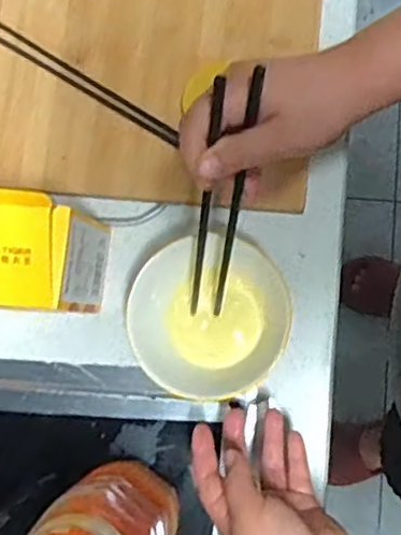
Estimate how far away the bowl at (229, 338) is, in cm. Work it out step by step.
Opposite edges: (211, 233), (211, 403)
Physical span ≈ 13.6 cm
Span in the image = 403 − 233 = 170 px
Focal length ≈ 670 px
Depth = focal length × physical span / span in the image = 670 × 13.6 / 170 = 53.6 cm
